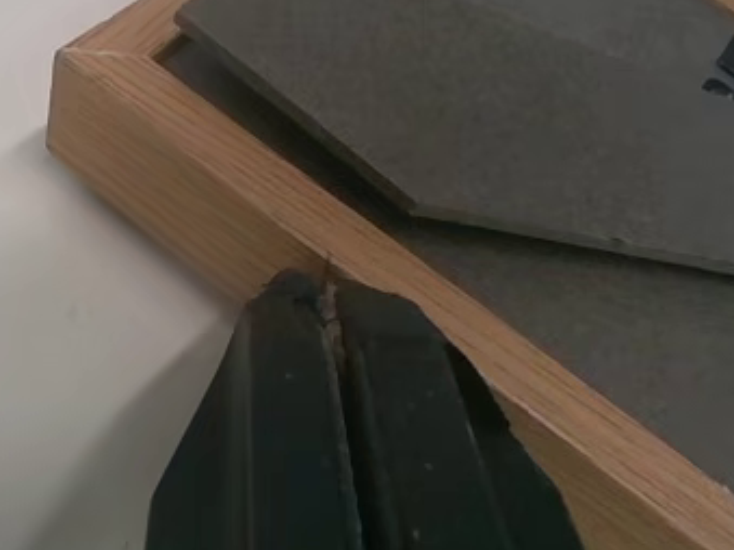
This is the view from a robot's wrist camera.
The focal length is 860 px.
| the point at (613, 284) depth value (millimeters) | 123 |
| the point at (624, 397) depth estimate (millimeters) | 113 |
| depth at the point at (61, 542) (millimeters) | 94 |
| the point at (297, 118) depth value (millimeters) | 111 |
